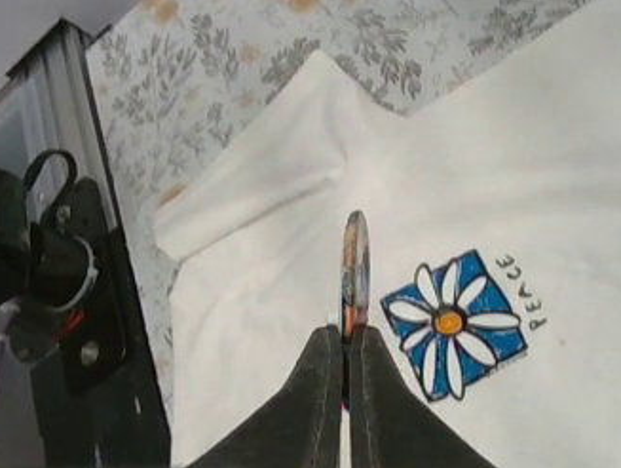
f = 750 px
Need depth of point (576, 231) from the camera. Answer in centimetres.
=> 41.0
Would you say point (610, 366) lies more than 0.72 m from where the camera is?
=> No.
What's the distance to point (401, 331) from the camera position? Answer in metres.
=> 0.453
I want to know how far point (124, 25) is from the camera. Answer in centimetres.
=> 75.9
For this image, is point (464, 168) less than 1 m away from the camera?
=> Yes.
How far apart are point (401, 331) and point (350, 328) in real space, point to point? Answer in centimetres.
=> 32.2
